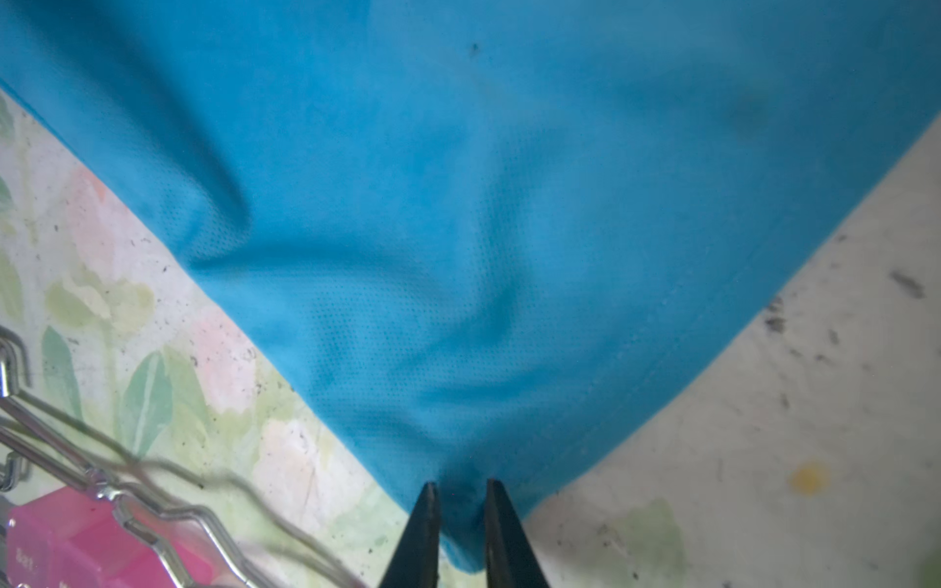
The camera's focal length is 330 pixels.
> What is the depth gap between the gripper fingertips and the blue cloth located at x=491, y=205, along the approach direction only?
2.9 centimeters
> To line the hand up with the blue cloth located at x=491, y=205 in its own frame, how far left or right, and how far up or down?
right: 0.7 centimeters / up: 7.1 centimeters
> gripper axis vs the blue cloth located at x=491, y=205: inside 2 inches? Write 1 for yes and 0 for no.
0
